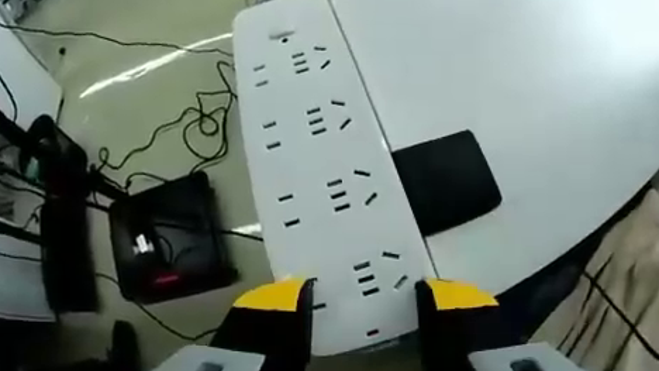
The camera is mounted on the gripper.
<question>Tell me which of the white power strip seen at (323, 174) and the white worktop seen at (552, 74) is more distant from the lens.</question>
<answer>the white worktop</answer>
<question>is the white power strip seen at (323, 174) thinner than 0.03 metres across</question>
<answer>no</answer>
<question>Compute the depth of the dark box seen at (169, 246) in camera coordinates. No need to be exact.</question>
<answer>0.73 metres</answer>
